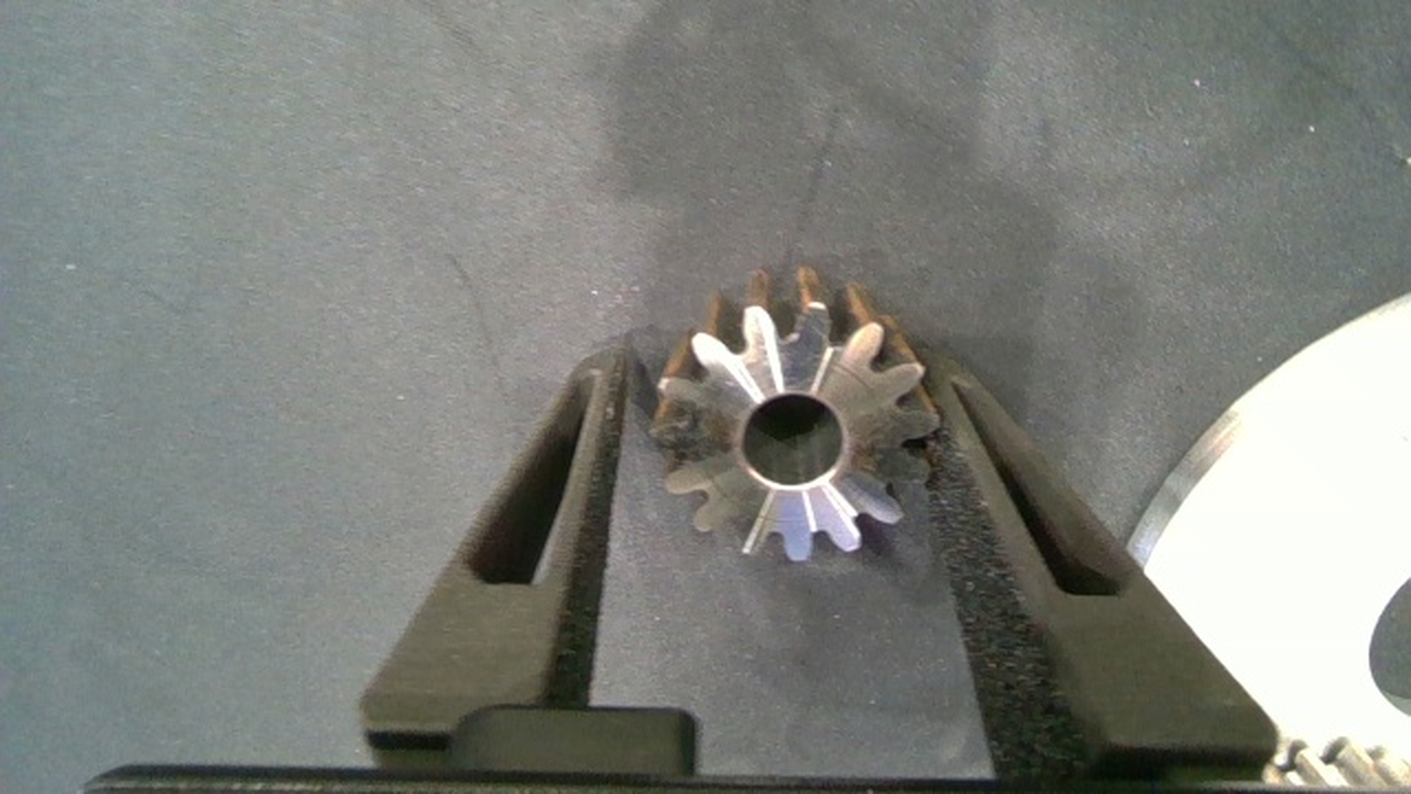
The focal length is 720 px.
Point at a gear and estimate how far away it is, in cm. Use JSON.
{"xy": [785, 428], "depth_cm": 11.9}
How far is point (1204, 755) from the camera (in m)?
0.062
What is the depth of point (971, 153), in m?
0.113
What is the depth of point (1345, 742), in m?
0.142
